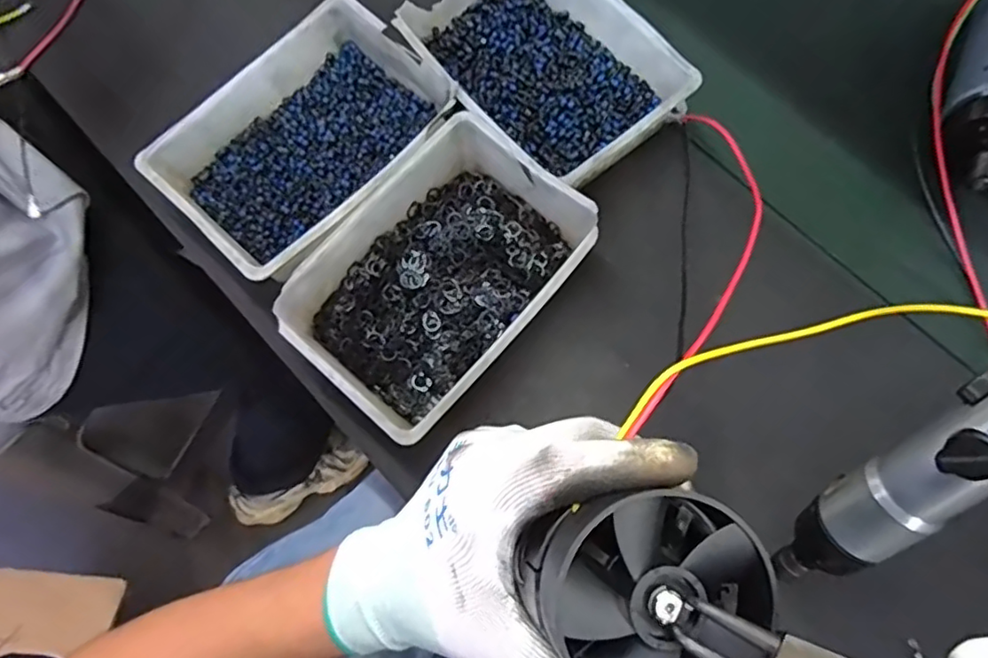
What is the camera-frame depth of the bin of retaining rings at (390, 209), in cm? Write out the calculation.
Edge pixels: (536, 167), (332, 383)
Real size across the view ≈ 20.6 cm
Apparent size = √((536 − 332)² + (383 − 167)²) = 297 px
Focal length ≈ 620 px
Distance = focal length × real size ÷ apparent size = 620 × 20.6 ÷ 297 = 43.0 cm
